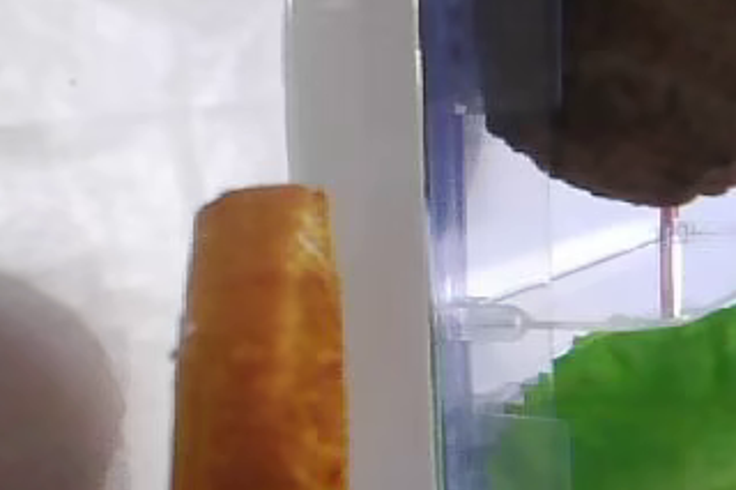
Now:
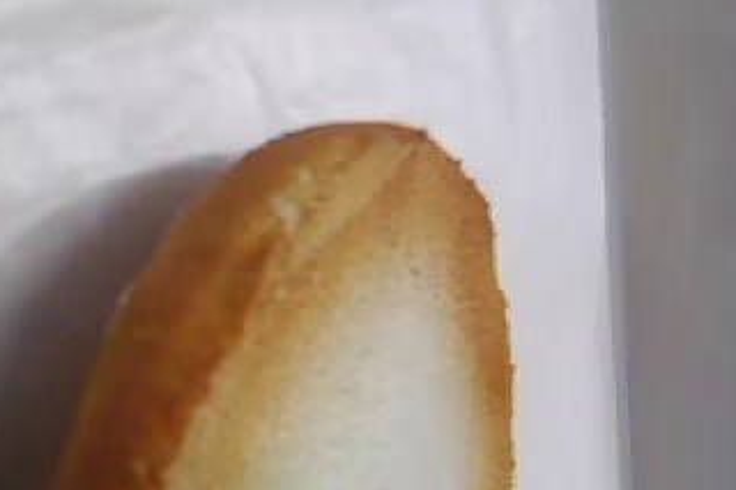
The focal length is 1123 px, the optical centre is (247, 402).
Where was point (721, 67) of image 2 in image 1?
[393, 221]
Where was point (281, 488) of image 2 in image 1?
moved
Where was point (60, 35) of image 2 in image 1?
out of view
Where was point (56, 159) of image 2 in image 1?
out of view
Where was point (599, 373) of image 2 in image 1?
hidden
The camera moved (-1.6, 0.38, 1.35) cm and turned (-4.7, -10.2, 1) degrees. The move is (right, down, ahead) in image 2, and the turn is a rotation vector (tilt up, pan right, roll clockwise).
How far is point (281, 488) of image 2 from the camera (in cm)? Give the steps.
In image 1: it moved, so can't triangulate
Depth by eye ≈ 12.3 cm
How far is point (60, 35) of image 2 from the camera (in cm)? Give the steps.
In image 1: out of view, so can't triangulate
Depth by eye ≈ 13.2 cm
